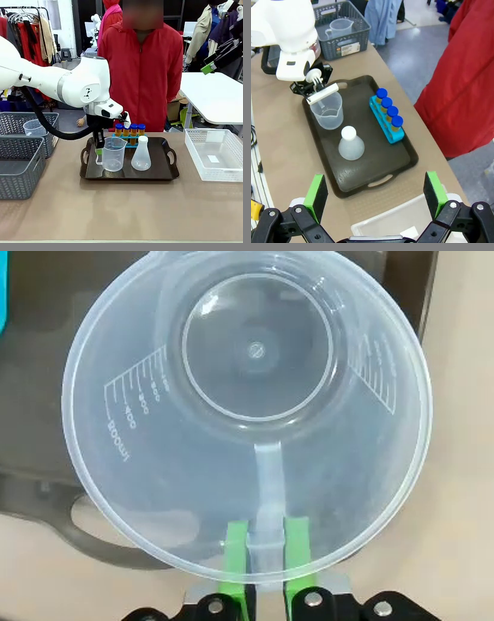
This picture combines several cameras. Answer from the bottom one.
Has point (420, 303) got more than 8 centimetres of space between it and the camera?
yes
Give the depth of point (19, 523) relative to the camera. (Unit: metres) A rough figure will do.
0.30 metres
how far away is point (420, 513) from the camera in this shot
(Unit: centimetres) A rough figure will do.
27 centimetres
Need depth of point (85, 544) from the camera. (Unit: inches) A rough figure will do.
10 inches
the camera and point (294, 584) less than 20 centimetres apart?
yes
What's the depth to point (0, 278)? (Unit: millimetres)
208 millimetres
